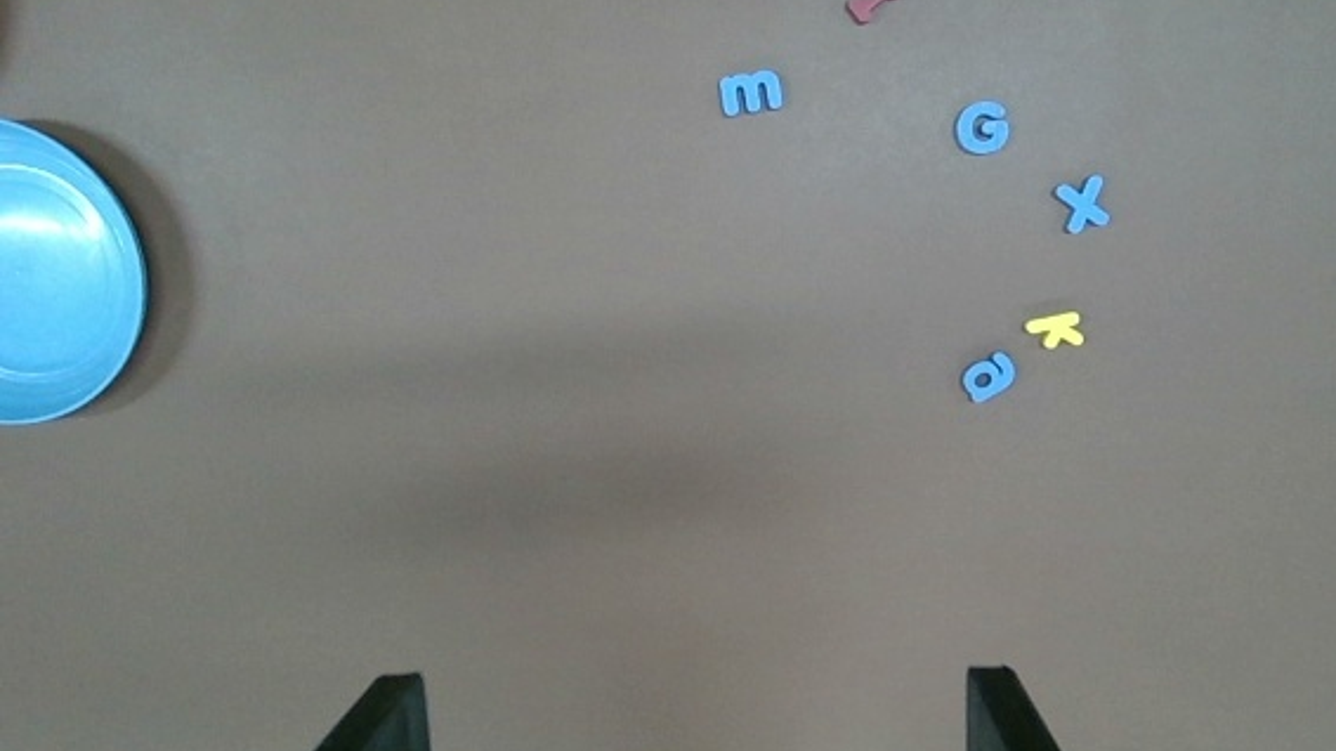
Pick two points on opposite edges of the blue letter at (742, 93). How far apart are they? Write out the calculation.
Physical size: about 3.8 cm
Opposite edges: (720, 98), (781, 87)
Size in pixels = sqrt((781 - 720)^2 + (98 - 87)^2) = 62 px
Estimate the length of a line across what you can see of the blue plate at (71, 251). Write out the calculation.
Physical size: about 16.5 cm
Opposite edges: (73, 154), (73, 409)
Size in pixels = 409 - 154 = 255 px
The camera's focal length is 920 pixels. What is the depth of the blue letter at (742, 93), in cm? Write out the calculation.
Depth = focal length * physical size / size in pixels = 920 * 3.8 / 62 = 56.4 cm
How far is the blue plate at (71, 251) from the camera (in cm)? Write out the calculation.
Depth = focal length * physical size / size in pixels = 920 * 16.5 / 255 = 59.5 cm
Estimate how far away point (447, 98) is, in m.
0.578
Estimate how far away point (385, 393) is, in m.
0.612
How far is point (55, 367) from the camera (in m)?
0.612
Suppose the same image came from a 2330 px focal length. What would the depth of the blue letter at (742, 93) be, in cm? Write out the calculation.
Depth = focal length * physical size / size in pixels = 2330 * 3.8 / 62 = 142.8 cm
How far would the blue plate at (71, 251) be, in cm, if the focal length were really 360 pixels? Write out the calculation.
Depth = focal length * physical size / size in pixels = 360 * 16.5 / 255 = 23.3 cm
